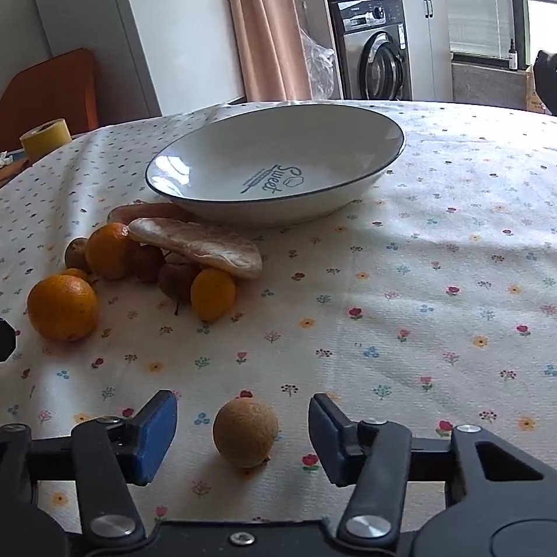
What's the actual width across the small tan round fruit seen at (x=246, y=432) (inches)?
roughly 1.0 inches
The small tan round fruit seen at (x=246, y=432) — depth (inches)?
roughly 6.2 inches
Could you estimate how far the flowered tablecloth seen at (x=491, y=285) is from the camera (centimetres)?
roughly 21.1 centimetres
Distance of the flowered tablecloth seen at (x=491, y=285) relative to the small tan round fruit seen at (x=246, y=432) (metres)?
roughly 0.157 metres
